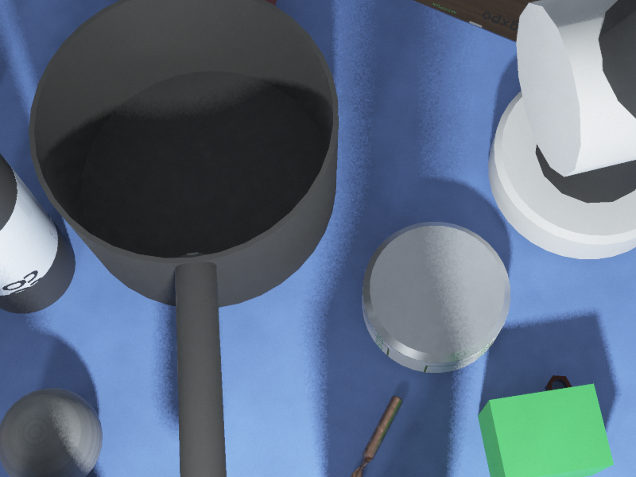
Q1. Depth to the ball at (50, 436), please.
A1. I'd estimate 52.4 cm.

Q2. Estimate depth: the block at (545, 434).
A2. It's roughly 52.2 cm from the lens.

Q3. Seen from the camera, which is farther off, the pot at (191, 168) or the surface at (52, 409)?
A3. The pot at (191, 168), it's more distant.

Q4. is the can at (435, 296) nearer to camera compared to the surface at (164, 87)
Reply YES or NO.
A4. YES.

